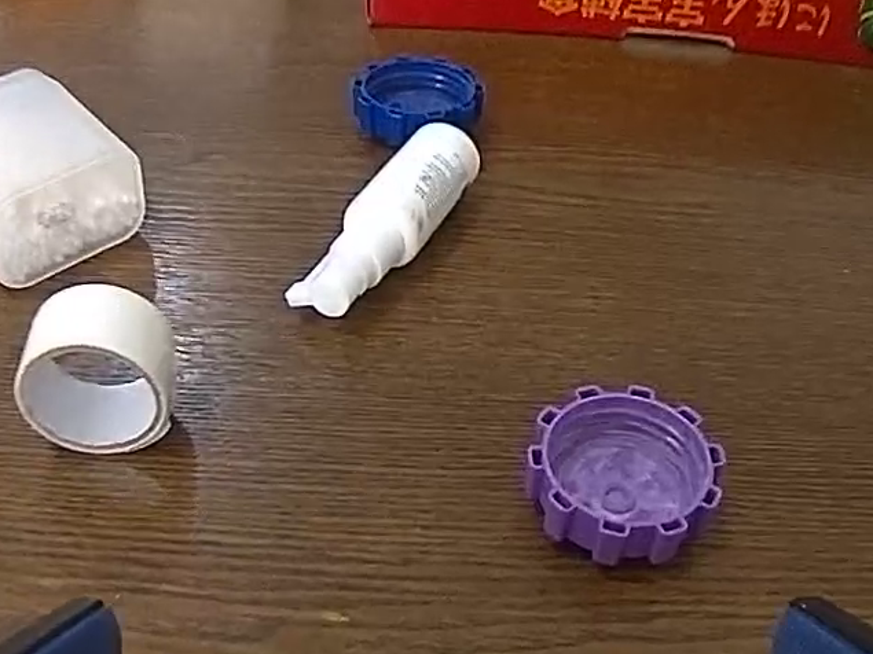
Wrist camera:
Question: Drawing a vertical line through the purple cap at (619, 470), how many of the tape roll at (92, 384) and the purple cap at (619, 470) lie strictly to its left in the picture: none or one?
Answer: One

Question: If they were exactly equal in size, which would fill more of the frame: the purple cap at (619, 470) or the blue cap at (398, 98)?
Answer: The purple cap

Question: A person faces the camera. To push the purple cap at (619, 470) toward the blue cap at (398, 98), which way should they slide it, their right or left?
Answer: Right

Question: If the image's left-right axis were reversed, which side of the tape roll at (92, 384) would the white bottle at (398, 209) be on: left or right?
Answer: Left

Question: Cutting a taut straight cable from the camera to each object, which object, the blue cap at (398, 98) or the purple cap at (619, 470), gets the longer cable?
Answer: The blue cap

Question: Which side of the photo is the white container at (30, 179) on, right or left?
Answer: Left

